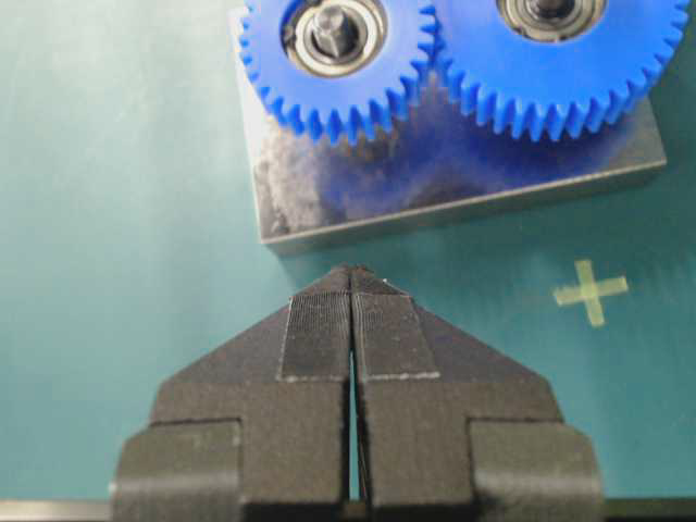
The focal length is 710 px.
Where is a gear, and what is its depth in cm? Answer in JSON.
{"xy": [318, 92], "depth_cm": 21.4}
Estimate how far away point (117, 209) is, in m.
0.298
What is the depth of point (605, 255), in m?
0.263
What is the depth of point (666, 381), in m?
0.250
